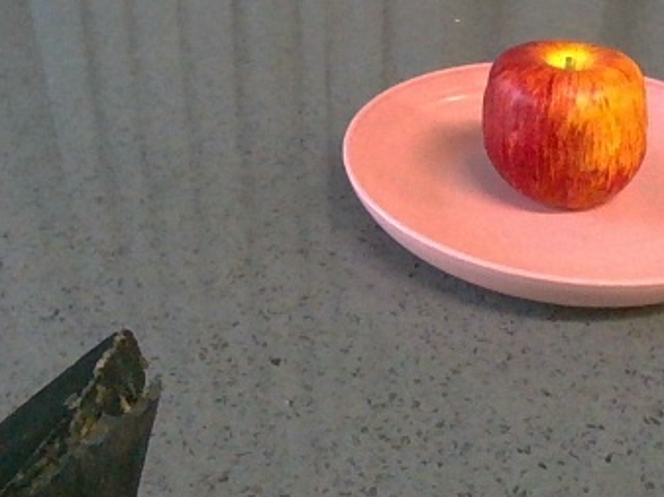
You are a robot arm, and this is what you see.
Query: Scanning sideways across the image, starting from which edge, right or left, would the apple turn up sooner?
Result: right
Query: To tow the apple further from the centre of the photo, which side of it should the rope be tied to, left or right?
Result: right
